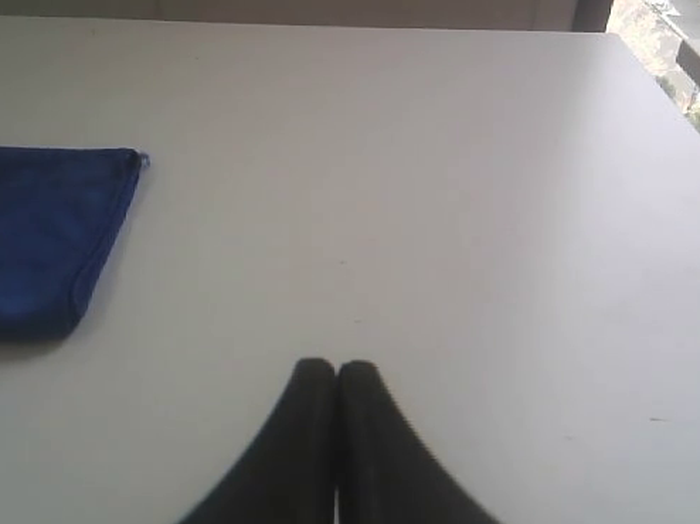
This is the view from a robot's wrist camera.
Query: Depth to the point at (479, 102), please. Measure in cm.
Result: Approx. 56.7 centimeters.
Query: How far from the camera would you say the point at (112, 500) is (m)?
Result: Approx. 0.274 meters.
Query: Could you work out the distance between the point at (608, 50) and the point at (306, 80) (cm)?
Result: Approx. 29.8 centimeters.
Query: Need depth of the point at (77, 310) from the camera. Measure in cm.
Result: Approx. 34.5 centimeters.
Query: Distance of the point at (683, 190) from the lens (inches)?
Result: Approx. 18.6 inches.
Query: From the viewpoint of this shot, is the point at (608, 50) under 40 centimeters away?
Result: No.
